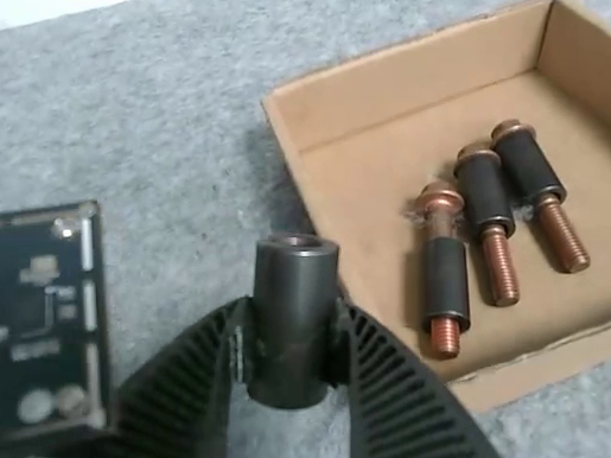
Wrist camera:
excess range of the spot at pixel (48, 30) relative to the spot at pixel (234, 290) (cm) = 17.6
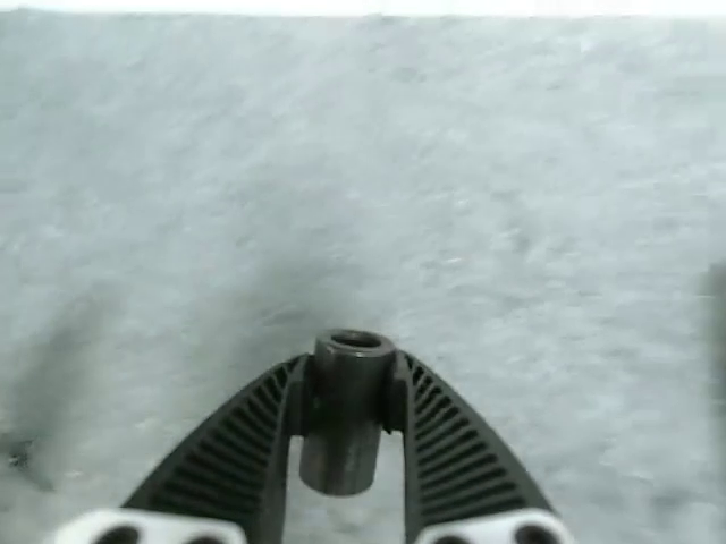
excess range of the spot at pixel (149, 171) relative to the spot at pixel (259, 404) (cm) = 29.1
